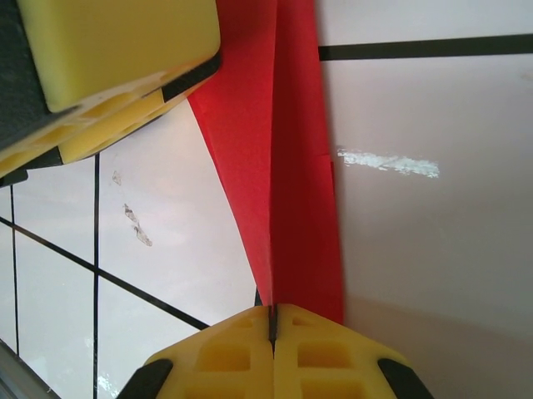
I need to move sideways to line up with the red paper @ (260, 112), and the move is 0.4 cm to the left.
In the camera picture, the jaws need to travel toward the red paper by going up.
The red paper lies ahead of the gripper tips, along the gripper axis, by 3.3 cm.
